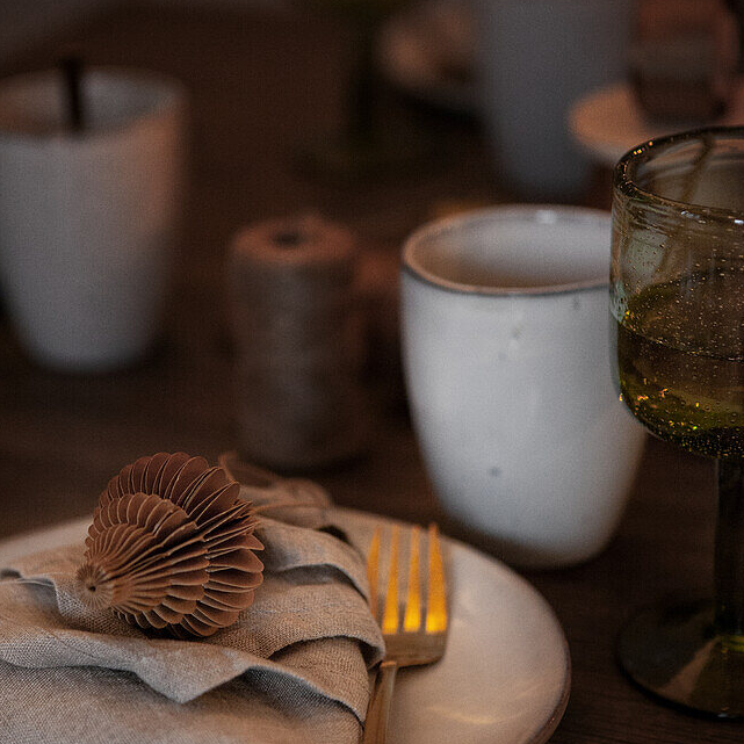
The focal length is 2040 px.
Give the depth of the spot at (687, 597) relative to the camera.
Roughly 28.6 inches from the viewpoint.
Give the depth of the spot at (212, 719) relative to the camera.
Roughly 23.2 inches from the viewpoint.
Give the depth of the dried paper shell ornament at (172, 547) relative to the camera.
Roughly 24.4 inches from the viewpoint.
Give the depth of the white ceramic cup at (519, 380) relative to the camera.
Roughly 28.0 inches from the viewpoint.
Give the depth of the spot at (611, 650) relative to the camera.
Roughly 27.5 inches from the viewpoint.
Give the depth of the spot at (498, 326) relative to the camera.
Roughly 27.7 inches from the viewpoint.
